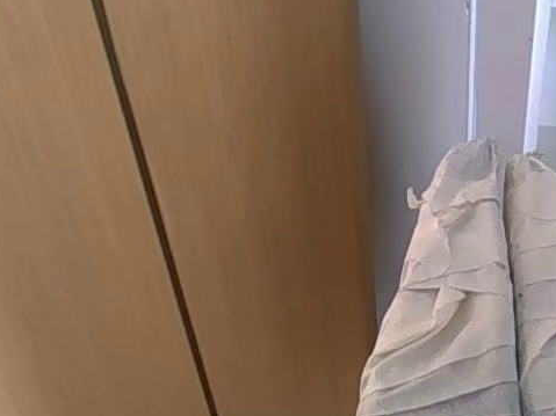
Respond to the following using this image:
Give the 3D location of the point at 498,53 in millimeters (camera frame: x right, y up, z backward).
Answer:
(183, 129, -607)

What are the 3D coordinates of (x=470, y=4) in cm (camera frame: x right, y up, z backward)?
(15.3, 16.3, -58.4)

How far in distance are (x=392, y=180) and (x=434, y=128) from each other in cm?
6.7

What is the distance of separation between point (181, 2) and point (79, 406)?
478 millimetres

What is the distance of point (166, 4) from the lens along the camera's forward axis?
47.8 centimetres

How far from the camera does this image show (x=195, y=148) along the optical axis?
0.547m

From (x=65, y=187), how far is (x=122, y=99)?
0.102 meters

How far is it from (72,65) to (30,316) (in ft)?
0.937

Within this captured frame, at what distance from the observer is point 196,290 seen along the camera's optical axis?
64.4 cm

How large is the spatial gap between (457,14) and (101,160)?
29.1cm

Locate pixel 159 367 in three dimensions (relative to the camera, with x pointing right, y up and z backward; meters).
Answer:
(-0.103, -0.146, -0.724)

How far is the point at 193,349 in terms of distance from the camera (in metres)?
0.698

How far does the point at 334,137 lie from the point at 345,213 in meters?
0.068

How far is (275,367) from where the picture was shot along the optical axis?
0.691m

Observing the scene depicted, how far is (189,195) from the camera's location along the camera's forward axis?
0.576m

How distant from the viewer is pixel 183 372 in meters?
0.723

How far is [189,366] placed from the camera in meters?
0.715

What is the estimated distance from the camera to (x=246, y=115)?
51.6cm
